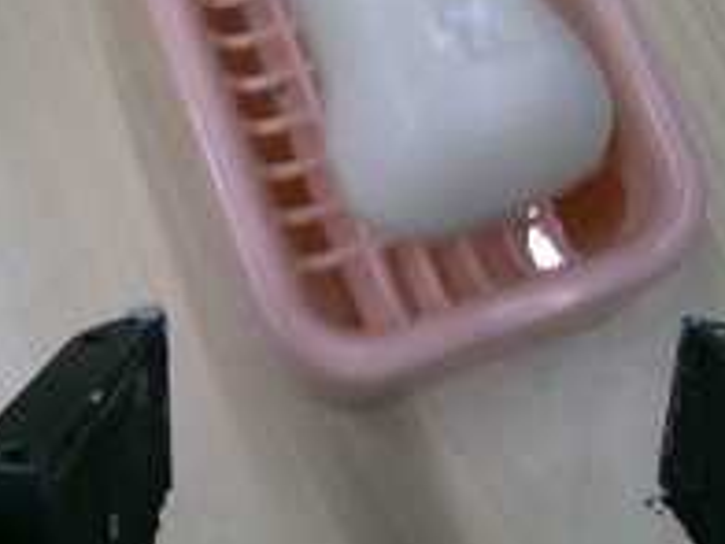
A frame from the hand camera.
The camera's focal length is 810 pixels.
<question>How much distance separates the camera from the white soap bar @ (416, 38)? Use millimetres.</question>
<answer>131 millimetres</answer>
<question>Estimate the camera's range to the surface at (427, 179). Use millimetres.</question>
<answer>132 millimetres</answer>
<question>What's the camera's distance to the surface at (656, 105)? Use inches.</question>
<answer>6 inches</answer>
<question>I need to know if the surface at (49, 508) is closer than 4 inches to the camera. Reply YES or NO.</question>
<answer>YES</answer>
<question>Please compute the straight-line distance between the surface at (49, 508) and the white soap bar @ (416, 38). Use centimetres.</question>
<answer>9 centimetres</answer>
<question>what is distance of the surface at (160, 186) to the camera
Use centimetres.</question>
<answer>17 centimetres</answer>
